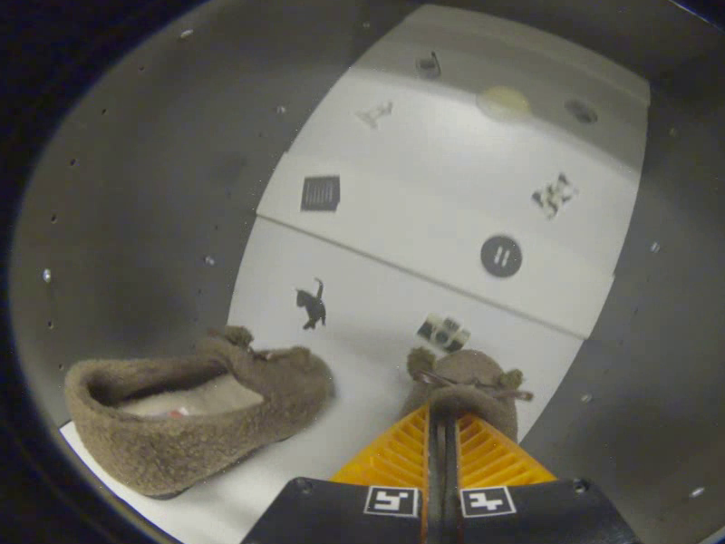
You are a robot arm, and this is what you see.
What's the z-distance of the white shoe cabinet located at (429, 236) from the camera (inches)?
About 9.4 inches.
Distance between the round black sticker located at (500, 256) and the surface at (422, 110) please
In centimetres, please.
About 17.3 centimetres.
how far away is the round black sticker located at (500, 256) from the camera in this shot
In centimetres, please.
About 22.5 centimetres.
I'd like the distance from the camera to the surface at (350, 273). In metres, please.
About 0.253 metres.
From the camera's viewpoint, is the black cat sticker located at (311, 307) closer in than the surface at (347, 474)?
No.
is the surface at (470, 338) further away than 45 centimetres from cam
No.
